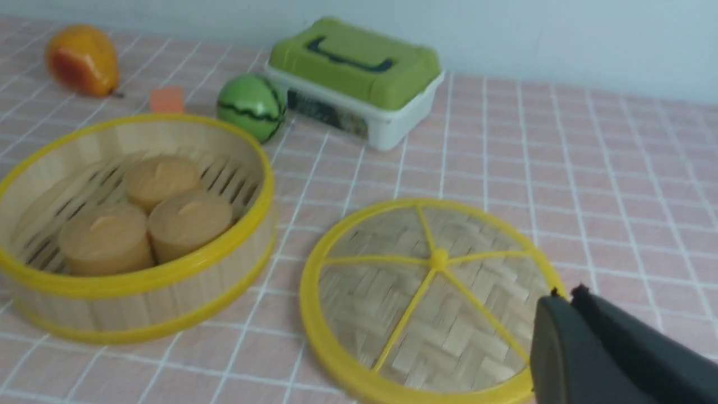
what depth is the lid at pixel (432,292) at
I need it in cm.
39.9 centimeters
How far back is the spot at (621,281) relative to the basket at pixel (141,303), as seen by the camera, in cm?
9.5 centimeters
How far away does the spot at (607,341) sit from the point where this was shot, in cm?
9.1 centimeters
How far back from the lens is the spot at (500,27), in cm?
71.9 centimeters
